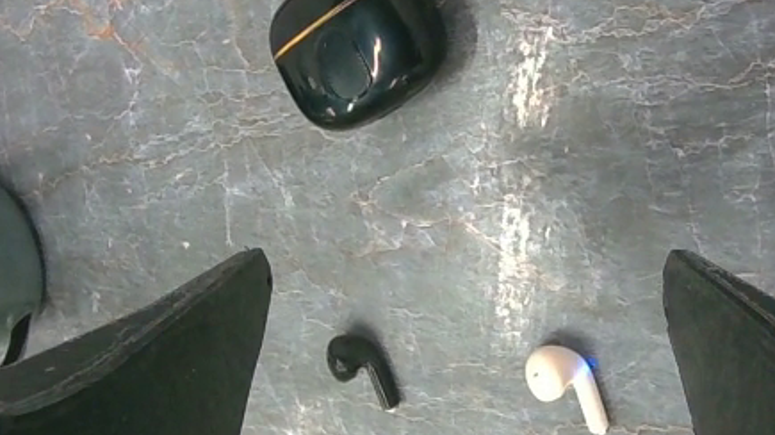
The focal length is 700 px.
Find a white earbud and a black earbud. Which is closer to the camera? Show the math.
White earbud: pixel (554, 366), depth ≈ 20.2 cm
Black earbud: pixel (348, 352), depth ≈ 23.4 cm
Compare the depths: 20.2 < 23.4
Closer to the camera: white earbud
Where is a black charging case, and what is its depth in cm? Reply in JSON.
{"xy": [360, 34], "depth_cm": 19.0}
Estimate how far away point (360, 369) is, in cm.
24.5
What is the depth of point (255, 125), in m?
0.24
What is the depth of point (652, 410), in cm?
20.2
